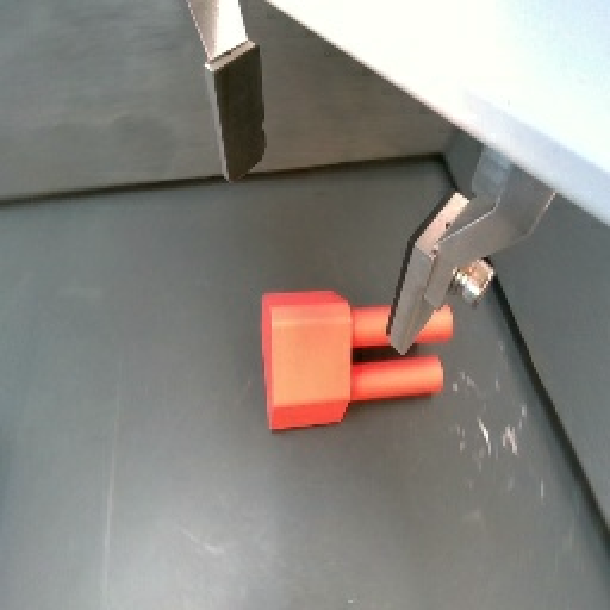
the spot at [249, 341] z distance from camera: 234 millimeters
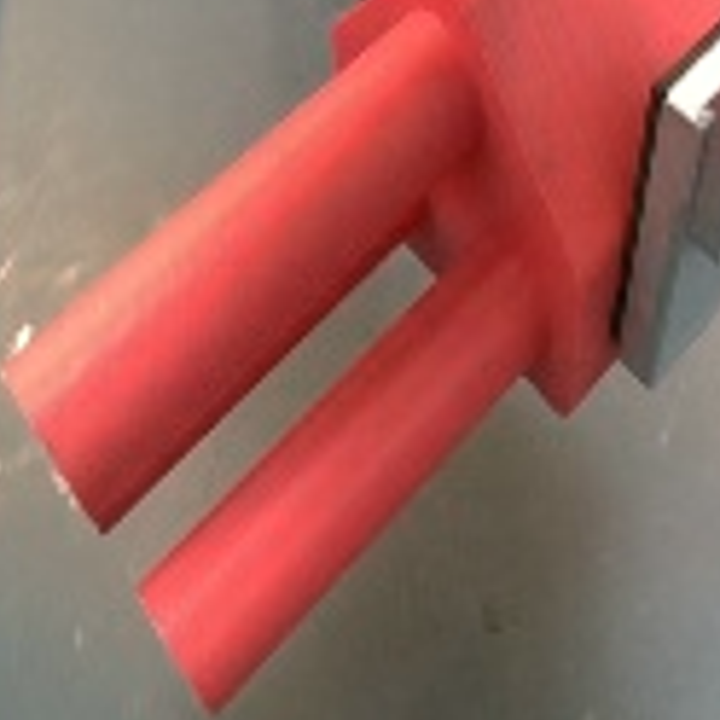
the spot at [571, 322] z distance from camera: 127 millimeters
